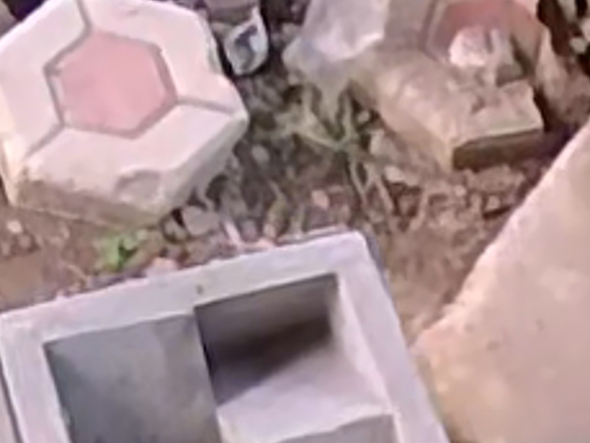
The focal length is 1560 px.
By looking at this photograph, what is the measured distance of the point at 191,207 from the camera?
1257 millimetres

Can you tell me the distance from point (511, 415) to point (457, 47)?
1.179ft

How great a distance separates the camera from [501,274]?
1162mm

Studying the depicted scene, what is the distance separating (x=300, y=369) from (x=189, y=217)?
1.482 feet

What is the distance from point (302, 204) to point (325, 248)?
1.528ft

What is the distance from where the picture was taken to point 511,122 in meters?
1.318

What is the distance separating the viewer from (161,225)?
122.9 cm

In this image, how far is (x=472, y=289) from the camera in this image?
115.4 cm

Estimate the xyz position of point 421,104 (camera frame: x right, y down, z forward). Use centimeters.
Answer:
(10.4, -9.8, 131.1)

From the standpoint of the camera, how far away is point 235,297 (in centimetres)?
79.1

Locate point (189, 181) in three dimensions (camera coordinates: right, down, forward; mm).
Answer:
(-83, -31, 1233)

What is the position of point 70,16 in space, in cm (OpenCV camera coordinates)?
(-18.4, -16.9, 126.8)

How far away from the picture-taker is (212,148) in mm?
1240

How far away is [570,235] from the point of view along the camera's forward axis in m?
1.192

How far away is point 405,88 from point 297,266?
54.4 centimetres

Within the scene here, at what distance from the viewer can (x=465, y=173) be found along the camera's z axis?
52.21 inches
